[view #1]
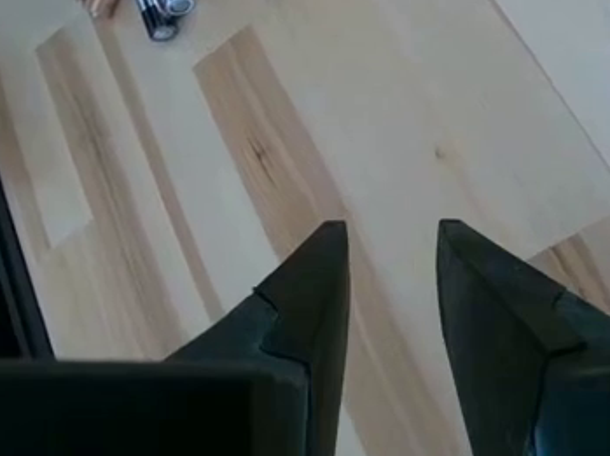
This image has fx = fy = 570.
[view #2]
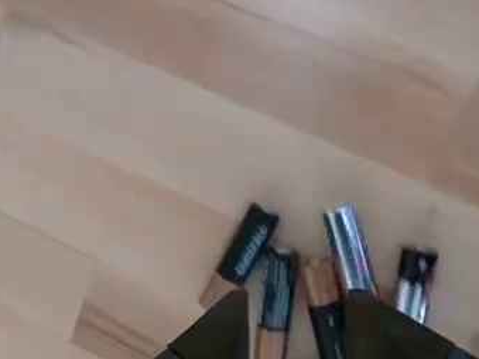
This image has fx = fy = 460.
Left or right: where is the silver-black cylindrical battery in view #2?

right

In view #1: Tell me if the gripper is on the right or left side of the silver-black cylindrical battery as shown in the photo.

right

